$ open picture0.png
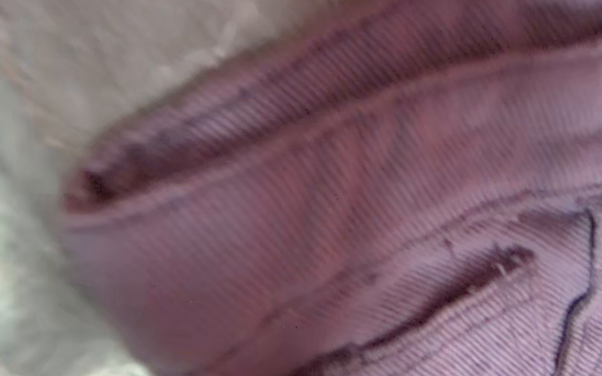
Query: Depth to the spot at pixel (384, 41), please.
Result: about 82 millimeters
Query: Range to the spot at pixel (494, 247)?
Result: about 102 millimeters
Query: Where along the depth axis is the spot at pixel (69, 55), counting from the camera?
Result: about 70 millimeters
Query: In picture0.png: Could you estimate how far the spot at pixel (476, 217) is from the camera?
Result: about 97 millimeters
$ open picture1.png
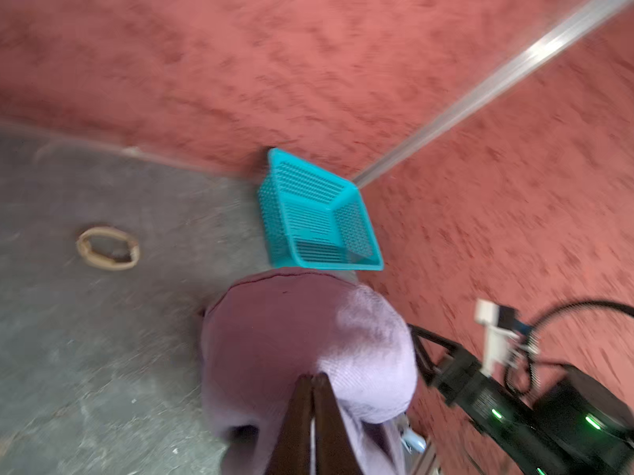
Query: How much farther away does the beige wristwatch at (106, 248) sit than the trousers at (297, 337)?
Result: about 263 millimeters
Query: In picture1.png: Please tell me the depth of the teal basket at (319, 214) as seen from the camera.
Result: about 796 millimeters
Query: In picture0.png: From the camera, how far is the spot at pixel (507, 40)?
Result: about 87 millimeters
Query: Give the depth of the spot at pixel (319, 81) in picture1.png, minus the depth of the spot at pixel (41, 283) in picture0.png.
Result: 392 millimeters
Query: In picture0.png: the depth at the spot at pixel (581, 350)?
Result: about 118 millimeters
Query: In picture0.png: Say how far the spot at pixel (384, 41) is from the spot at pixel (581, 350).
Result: about 88 millimeters
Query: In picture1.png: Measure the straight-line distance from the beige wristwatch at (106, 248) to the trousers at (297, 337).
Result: about 387 millimeters
